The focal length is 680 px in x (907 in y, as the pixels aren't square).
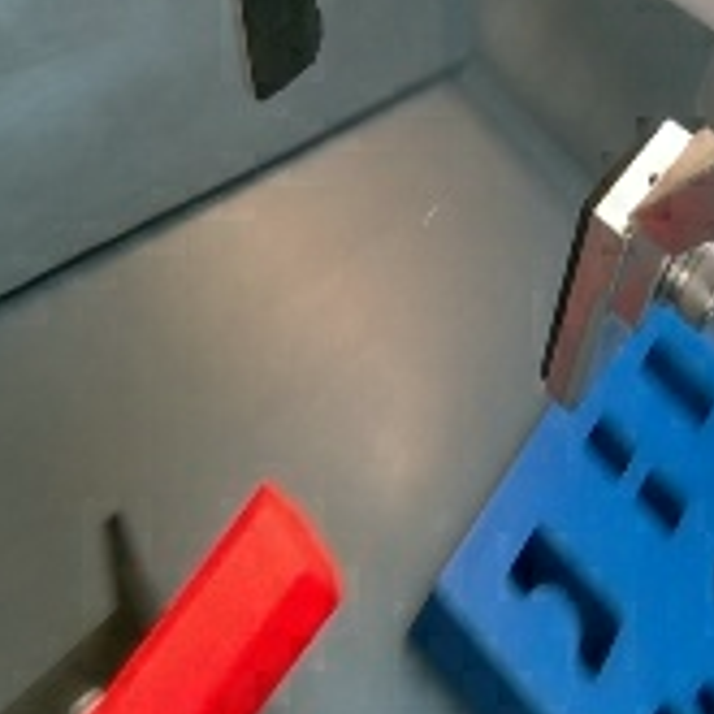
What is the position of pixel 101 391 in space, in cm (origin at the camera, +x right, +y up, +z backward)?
(-13.5, -1.3, -36.2)

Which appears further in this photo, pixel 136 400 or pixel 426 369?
pixel 426 369

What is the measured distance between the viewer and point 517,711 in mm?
296

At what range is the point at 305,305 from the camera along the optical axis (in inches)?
16.47

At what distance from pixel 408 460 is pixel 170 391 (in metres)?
0.134

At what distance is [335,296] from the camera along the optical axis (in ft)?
1.400

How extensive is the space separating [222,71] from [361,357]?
6.59 inches

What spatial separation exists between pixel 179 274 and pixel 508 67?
0.312 m

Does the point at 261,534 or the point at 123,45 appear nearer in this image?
the point at 261,534

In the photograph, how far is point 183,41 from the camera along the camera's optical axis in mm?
419

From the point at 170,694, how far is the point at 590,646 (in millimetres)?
206

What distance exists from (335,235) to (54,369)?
0.599ft

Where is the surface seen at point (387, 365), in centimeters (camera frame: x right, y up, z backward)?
(1.9, -0.4, -41.1)

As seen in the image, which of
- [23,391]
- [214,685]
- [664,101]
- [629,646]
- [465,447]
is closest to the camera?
[214,685]

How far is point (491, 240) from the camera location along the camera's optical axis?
483 millimetres

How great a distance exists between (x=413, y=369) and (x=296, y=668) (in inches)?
6.04

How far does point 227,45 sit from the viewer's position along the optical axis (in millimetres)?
438

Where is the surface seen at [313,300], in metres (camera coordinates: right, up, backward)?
(-0.027, 0.026, -0.421)

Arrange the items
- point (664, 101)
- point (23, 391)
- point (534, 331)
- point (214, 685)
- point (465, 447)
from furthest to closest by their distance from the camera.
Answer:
1. point (664, 101)
2. point (534, 331)
3. point (465, 447)
4. point (23, 391)
5. point (214, 685)

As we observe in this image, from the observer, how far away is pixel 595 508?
336 millimetres

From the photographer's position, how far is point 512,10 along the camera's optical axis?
54.3 cm

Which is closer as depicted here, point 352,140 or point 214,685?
point 214,685

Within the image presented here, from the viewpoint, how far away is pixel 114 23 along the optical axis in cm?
39.4
